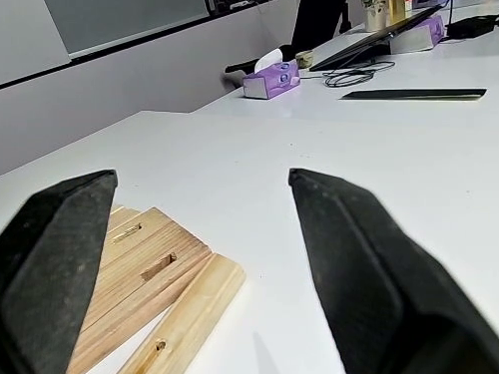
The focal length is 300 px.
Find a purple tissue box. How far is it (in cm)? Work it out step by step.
Location: (274, 80)
Opposite edges: (245, 93), (297, 70)
Size in the image = sqrt((297 - 245)^2 + (93 - 70)^2) = 57 px
Real size ≈ 14.1 cm
Depth = focal length * real size / size in the image = 300 * 14.1 / 57 = 74.2 cm
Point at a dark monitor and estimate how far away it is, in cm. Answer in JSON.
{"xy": [374, 45], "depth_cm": 72.7}
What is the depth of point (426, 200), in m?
0.305
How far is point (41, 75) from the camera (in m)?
1.319
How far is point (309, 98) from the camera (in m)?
0.678
